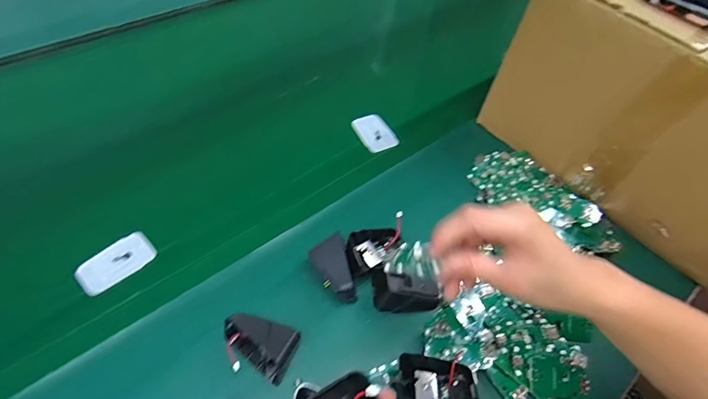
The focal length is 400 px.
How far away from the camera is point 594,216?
1.534 feet

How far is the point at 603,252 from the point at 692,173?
0.403ft

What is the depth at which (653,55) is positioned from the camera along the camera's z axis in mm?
388

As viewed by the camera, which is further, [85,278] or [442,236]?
[85,278]

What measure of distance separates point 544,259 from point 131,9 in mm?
2054

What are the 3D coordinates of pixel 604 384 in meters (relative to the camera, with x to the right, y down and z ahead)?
(0.246, 0.181, 0.383)

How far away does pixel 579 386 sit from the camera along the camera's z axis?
14.74 inches

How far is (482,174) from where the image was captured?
0.52m

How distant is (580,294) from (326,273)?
0.736 feet

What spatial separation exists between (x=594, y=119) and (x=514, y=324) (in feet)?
0.93

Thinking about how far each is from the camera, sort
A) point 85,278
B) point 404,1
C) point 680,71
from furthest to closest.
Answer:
point 404,1
point 85,278
point 680,71

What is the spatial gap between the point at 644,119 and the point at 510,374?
0.31 meters

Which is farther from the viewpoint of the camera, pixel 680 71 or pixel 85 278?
pixel 85 278

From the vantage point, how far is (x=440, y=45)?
1.46 m

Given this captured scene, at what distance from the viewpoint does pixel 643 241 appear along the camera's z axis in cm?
48.7

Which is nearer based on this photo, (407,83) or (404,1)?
(404,1)

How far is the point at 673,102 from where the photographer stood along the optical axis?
1.294 feet

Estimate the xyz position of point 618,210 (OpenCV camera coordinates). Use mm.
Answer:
(334, 14, 496)

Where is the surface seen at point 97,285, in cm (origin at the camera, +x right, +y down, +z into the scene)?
(-26.5, 8.9, 41.5)

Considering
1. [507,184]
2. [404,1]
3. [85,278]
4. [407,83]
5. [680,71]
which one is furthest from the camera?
[407,83]

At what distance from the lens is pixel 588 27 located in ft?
1.41

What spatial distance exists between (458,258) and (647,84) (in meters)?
0.31

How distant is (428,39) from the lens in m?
1.44
